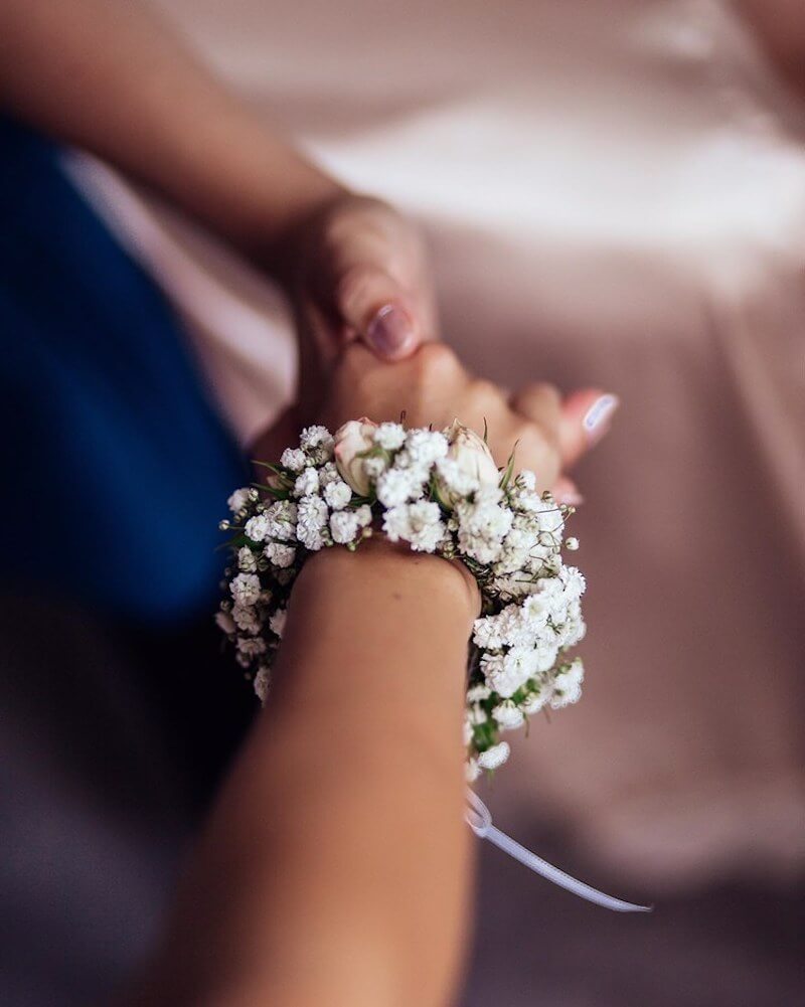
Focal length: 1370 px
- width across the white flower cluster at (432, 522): 12 centimetres
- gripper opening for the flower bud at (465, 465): 2 centimetres
